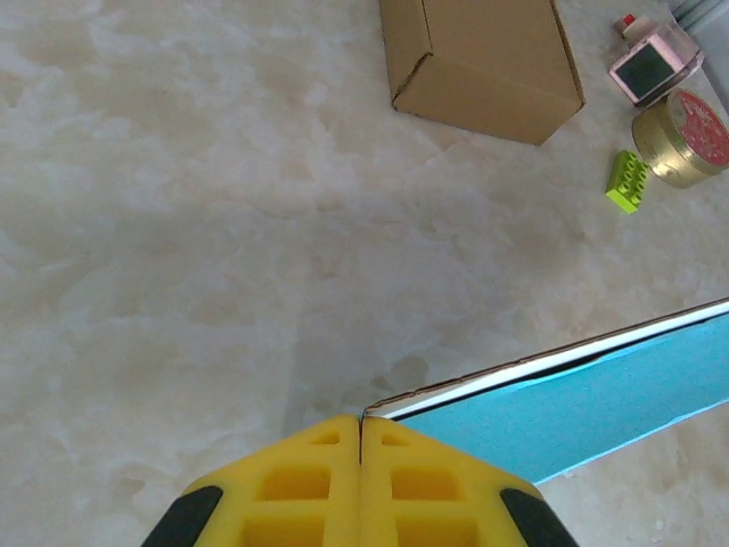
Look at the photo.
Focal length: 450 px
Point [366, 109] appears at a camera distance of 32.9 cm.
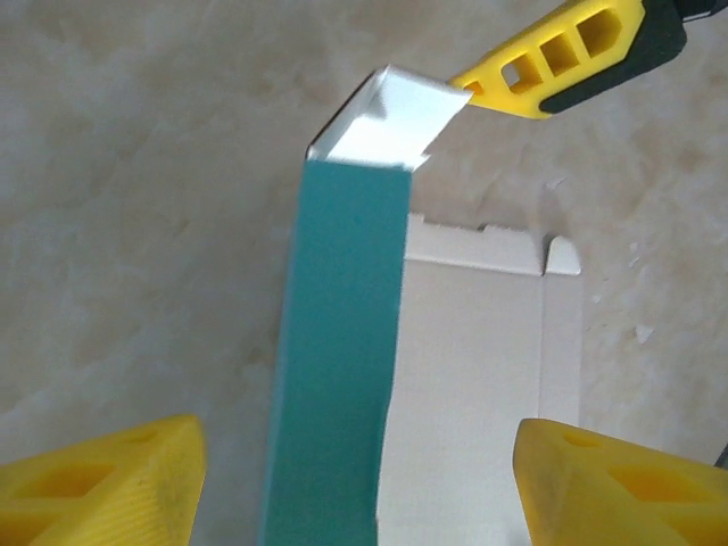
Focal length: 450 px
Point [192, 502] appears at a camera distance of 8.9 cm.
